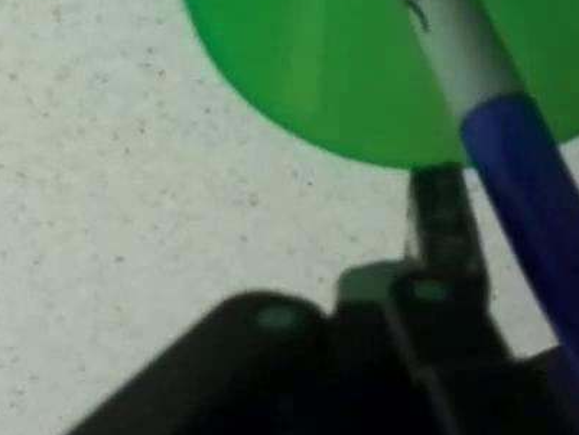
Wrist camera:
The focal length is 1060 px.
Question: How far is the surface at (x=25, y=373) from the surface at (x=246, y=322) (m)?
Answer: ~0.230 meters.

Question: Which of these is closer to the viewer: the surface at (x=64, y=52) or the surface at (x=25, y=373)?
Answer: The surface at (x=64, y=52).

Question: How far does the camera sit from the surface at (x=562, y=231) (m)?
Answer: ~0.140 meters.

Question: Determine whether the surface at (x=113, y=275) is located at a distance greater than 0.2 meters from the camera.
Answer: Yes.

